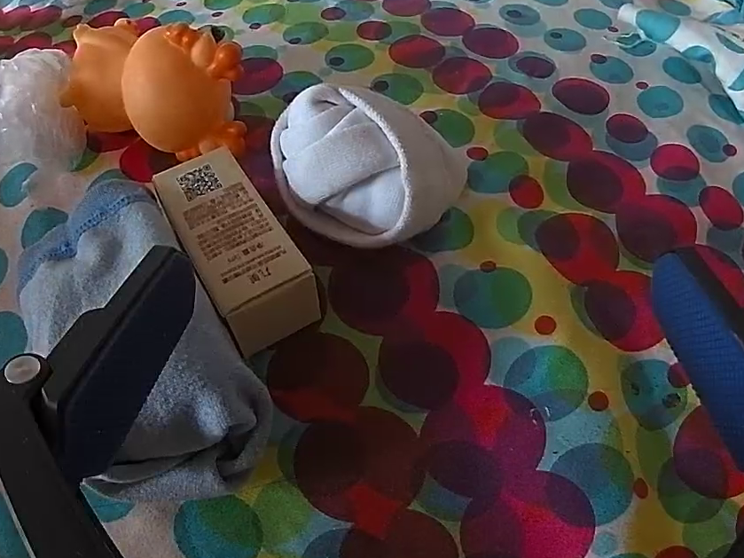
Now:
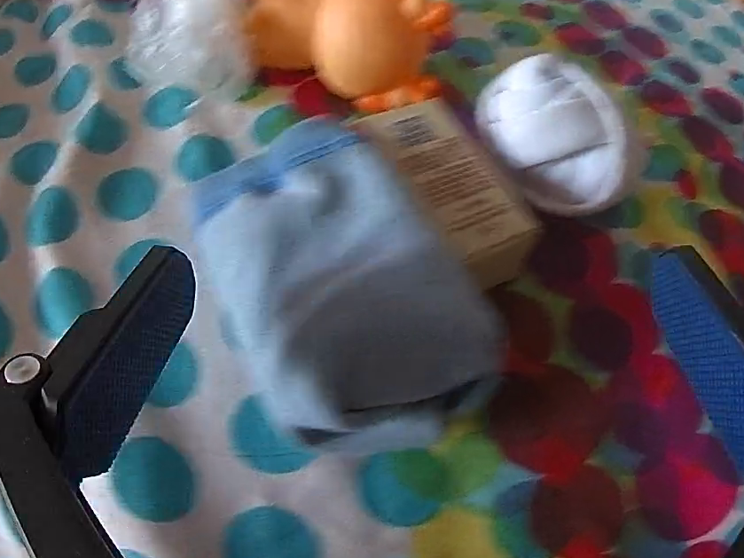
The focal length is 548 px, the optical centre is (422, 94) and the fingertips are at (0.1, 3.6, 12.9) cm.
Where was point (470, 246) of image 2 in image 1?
[241, 294]
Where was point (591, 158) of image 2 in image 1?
[380, 185]
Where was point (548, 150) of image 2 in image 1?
[330, 184]
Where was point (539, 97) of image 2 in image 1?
[314, 129]
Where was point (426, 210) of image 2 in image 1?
[197, 263]
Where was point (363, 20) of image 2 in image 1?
[157, 77]
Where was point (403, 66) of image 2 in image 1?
[206, 115]
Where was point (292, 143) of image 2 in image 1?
[83, 210]
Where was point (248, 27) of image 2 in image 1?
[65, 99]
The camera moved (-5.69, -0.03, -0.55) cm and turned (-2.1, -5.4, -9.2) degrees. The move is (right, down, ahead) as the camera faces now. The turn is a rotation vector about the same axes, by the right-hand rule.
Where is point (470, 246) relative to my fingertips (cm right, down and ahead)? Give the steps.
Match in image 1: (241, 294)
Lens distortion: too large to triangulate
Depth by eye ~ 14.6 cm
Right of the camera ~ 1.3 cm
Down from the camera ~ 4.2 cm
From the fingertips = (right, down, depth) - fingertips = (1.3, 4.2, 14.6) - (0.1, 3.6, 12.9) = (1.2, 0.6, 1.7) cm
Between the fingers? maybe
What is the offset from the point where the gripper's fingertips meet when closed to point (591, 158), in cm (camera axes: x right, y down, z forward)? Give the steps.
Match in image 1: (380, 185)
Lens distortion: small
Corrected for the turn = (380, 185) rotated by (2.1, 5.4, 9.2) degrees = (419, 161)
Shift in x = 419 - 591 = -172 px
Pixels from centre = 419 - 422 = -3 px
Depth = (focal length * move right - pixels from centre * move ahead) / shift = (548 * (-5.69) - (-3) * (-0.55)) / (-172) = (-3118.12 - 1.65) / (-172) = -3119.77 / (-172) = 18.1 cm
Right of the camera ~ 5.8 cm
Down from the camera ~ 2.2 cm
From the fingertips = (right, down, depth) - fingertips = (5.8, 2.2, 18.1) - (0.1, 3.6, 12.9) = (5.7, -1.4, 5.2) cm
Between the fingers? no
